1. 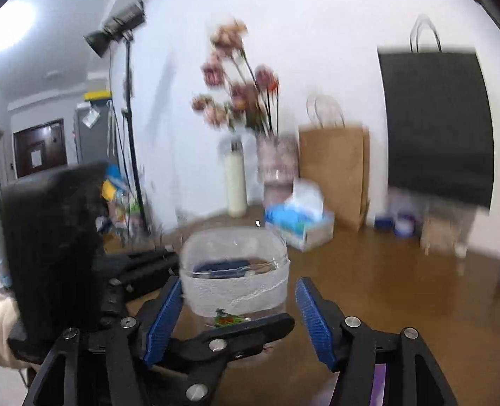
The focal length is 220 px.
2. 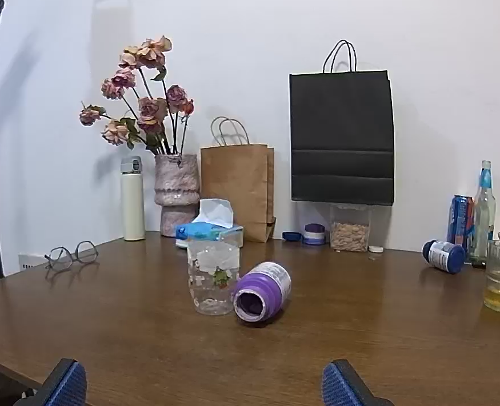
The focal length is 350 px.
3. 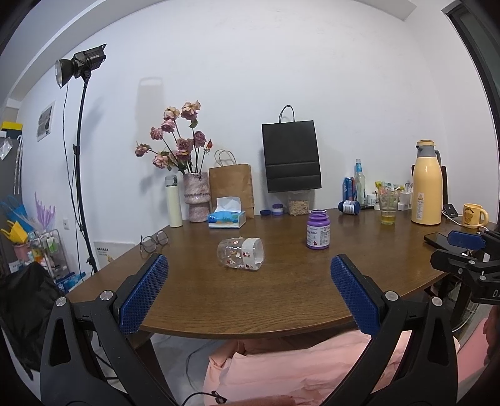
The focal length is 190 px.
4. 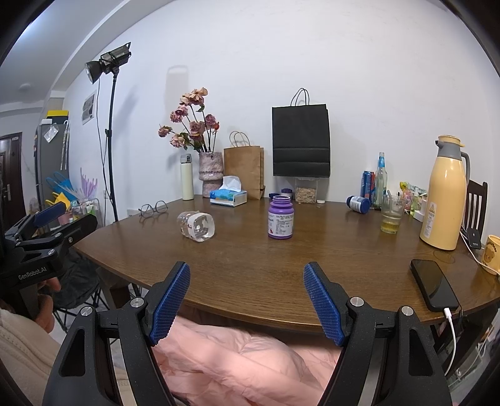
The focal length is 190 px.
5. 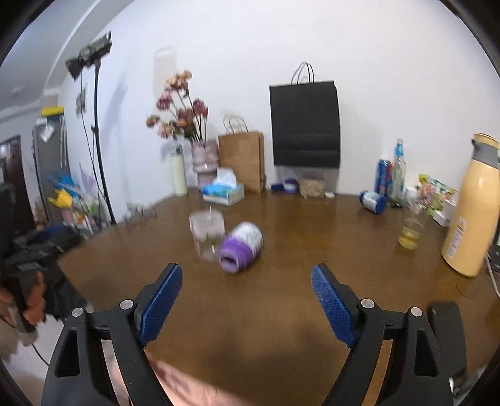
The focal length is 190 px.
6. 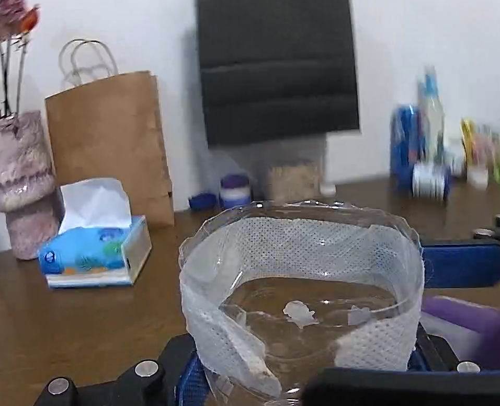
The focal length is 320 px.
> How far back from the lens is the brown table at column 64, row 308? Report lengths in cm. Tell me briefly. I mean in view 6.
Estimated at 32.2 centimeters.
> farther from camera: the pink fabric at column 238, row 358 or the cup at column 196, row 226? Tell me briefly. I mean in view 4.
That's the cup.
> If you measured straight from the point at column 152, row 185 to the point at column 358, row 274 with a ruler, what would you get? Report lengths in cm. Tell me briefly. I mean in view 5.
Estimated: 126.7 centimeters.
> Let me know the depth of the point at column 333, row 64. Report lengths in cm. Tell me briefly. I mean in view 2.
Looks like 91.9 centimeters.
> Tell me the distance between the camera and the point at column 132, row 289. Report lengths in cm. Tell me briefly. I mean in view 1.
Somewhere near 12.3 centimeters.
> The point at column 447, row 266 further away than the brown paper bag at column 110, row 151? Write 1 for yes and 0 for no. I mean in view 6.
0
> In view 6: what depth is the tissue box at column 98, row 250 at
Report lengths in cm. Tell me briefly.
Depth: 34.7 centimeters.
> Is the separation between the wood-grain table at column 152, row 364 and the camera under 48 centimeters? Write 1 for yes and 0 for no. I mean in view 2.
1
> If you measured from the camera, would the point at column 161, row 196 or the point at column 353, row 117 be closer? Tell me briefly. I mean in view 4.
That would be the point at column 353, row 117.
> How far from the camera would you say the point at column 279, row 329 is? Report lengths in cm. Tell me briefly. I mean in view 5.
Depth: 22.5 centimeters.
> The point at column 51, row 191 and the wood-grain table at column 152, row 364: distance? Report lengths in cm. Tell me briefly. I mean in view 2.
The distance is about 120.0 centimeters.
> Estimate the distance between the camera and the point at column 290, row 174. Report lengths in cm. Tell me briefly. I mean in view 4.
Estimated at 81.8 centimeters.
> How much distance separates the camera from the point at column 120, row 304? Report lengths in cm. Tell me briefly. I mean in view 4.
I'd estimate 46.9 centimeters.
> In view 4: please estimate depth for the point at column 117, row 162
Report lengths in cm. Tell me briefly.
Around 134.8 centimeters.
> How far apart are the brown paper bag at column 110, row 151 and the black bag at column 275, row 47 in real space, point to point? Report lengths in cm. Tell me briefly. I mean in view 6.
Straight line: 31.0 centimeters.
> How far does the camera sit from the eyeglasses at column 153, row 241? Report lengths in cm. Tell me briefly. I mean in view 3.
55.4 centimeters, roughly.
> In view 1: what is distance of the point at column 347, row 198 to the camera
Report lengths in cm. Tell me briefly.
I'd estimate 52.0 centimeters.
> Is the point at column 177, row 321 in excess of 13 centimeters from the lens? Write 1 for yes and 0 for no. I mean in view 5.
1
